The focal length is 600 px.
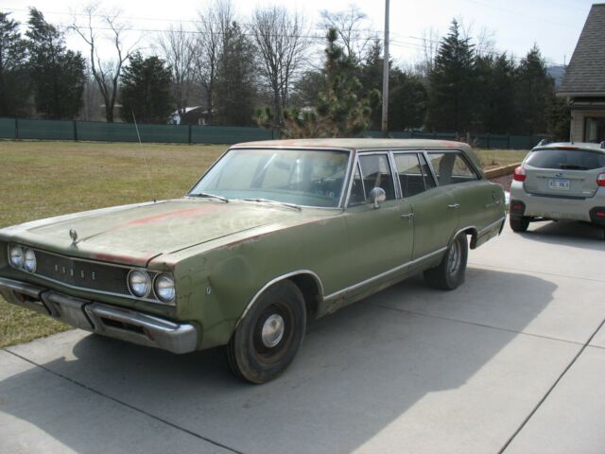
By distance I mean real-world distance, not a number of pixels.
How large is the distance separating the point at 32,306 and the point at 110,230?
0.74 meters

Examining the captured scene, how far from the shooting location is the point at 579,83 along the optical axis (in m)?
19.0

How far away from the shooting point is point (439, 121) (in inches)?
2179

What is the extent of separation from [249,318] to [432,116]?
54.5 meters

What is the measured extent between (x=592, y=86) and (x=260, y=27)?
150 ft

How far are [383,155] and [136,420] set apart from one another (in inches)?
121

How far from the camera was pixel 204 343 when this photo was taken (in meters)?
3.48

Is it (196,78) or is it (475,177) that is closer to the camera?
(475,177)

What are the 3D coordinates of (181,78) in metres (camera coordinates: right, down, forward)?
(-13.20, -16.20, 65.25)

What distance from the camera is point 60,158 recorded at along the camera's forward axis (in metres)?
20.8

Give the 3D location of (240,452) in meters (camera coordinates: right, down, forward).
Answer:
(-0.33, 1.22, 3.22)

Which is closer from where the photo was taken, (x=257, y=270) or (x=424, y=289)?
(x=257, y=270)

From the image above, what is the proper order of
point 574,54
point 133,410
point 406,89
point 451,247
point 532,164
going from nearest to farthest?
point 133,410 < point 451,247 < point 532,164 < point 574,54 < point 406,89

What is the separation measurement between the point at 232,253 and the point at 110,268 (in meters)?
0.74

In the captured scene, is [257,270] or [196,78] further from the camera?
[196,78]

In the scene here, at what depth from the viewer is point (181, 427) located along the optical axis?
3467mm

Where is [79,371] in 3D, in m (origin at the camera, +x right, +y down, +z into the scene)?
(-1.57, 1.02, 4.20)

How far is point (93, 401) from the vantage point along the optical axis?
3.76 m

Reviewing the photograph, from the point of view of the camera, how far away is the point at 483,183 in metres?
6.95

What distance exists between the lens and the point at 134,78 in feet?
170

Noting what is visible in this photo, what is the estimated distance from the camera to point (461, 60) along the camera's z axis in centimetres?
5475

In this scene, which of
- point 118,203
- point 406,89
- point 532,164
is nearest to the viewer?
point 532,164

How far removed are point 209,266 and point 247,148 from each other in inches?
88.2
